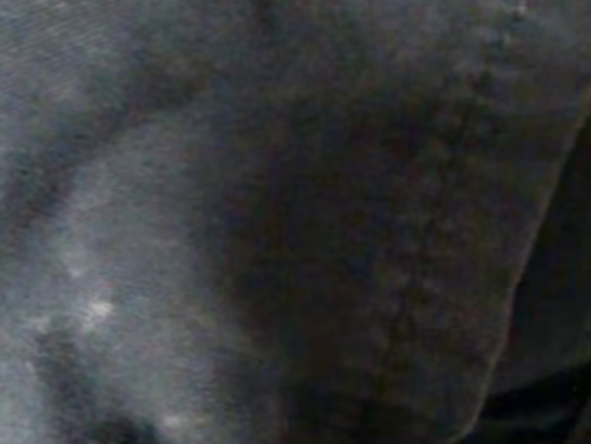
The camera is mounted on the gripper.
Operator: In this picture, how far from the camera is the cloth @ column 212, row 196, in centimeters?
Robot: 8.8
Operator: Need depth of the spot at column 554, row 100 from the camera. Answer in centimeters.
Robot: 7.7
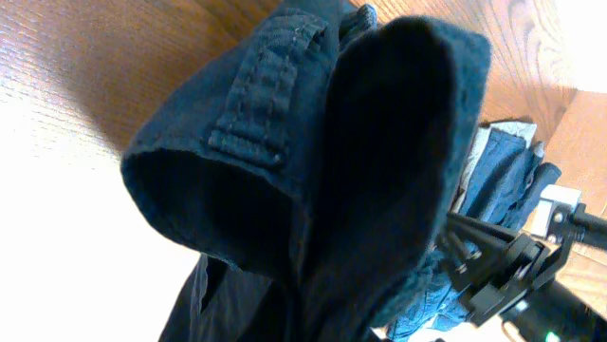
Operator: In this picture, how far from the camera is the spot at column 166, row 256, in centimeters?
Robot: 27.5
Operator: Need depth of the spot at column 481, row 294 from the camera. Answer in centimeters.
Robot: 27.1
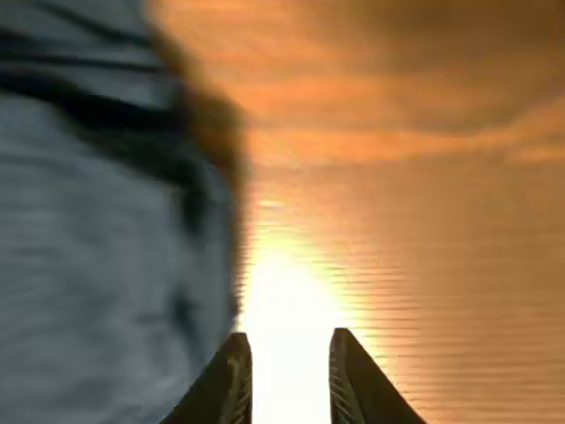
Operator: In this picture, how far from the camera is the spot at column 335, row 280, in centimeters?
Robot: 23.9
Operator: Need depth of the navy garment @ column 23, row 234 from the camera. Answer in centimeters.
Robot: 26.5
